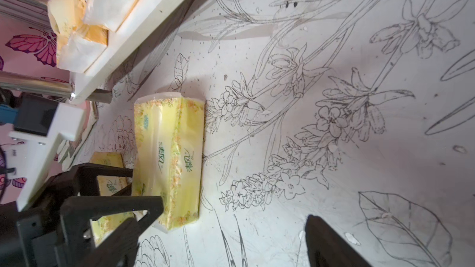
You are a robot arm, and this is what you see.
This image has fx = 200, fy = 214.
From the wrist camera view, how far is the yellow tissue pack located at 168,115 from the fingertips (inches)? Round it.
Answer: I'd put it at 5in.
